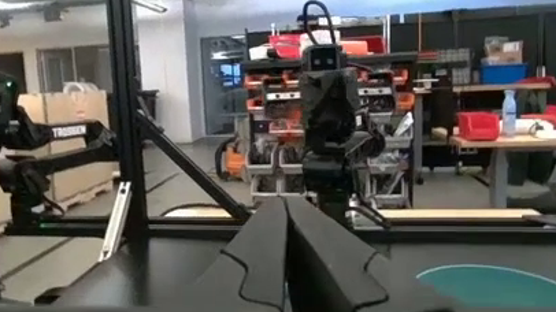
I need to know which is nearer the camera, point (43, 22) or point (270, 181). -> point (270, 181)
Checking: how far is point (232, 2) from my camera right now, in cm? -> 508
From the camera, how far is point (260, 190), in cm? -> 242
